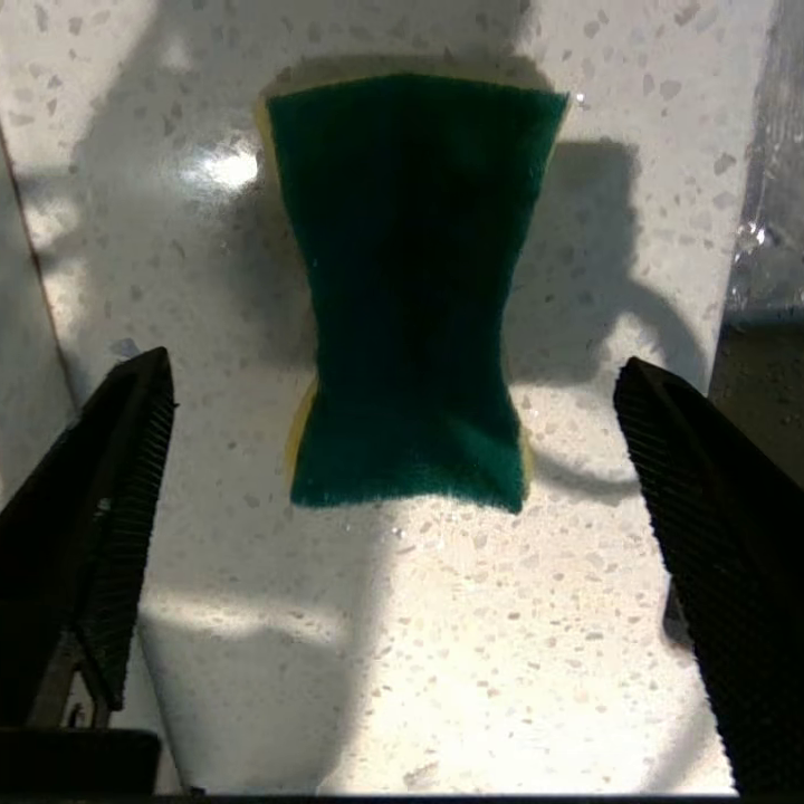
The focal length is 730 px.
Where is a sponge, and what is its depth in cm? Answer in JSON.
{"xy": [412, 152], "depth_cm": 14.5}
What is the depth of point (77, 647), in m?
0.078
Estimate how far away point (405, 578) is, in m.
0.226
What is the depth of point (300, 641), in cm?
23.7
